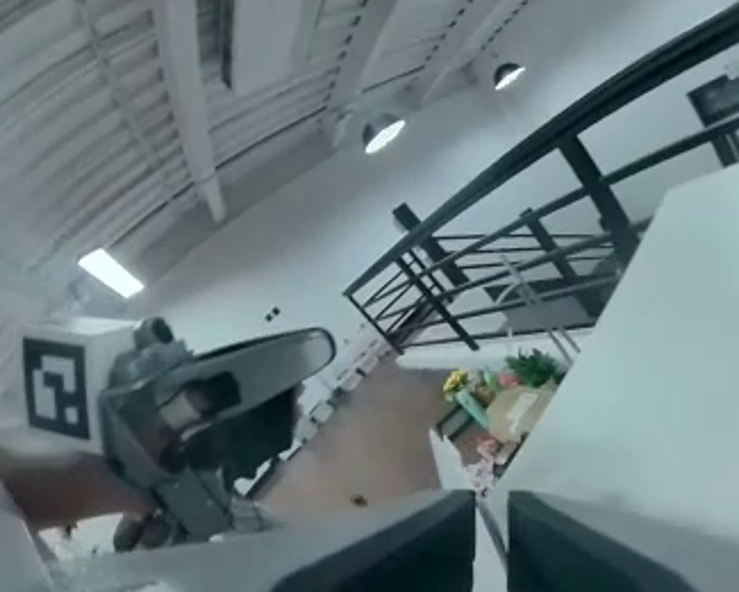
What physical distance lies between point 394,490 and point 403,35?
459.3cm

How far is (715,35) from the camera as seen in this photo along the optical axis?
1.194 ft

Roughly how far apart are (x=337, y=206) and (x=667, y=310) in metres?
4.72

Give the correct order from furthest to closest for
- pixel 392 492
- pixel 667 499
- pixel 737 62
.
pixel 737 62 → pixel 392 492 → pixel 667 499

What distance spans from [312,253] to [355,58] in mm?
2331

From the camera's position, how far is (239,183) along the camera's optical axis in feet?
14.65

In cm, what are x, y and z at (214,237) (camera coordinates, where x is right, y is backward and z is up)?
(-189.9, -433.7, 69.7)

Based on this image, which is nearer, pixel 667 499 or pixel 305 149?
pixel 667 499

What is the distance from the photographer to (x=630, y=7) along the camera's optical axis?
3093 mm

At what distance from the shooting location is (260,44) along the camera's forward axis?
218.7cm

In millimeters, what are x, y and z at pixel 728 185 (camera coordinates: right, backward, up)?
(456, -284, 163)

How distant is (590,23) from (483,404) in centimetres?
563.6

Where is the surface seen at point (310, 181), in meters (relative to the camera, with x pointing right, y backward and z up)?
(-0.823, -4.690, 1.508)

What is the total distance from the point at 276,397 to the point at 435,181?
5322mm

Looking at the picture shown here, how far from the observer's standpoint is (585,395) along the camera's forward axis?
25.1 cm

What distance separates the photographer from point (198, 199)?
4180 millimetres

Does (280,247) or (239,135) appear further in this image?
(280,247)

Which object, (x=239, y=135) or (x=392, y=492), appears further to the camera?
(x=239, y=135)

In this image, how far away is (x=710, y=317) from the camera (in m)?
0.19

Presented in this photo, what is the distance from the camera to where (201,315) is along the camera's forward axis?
13.813 feet

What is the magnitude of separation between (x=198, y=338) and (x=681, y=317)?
4599mm

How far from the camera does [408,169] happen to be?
5059 mm

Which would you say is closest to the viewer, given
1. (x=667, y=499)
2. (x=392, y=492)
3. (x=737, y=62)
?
(x=667, y=499)
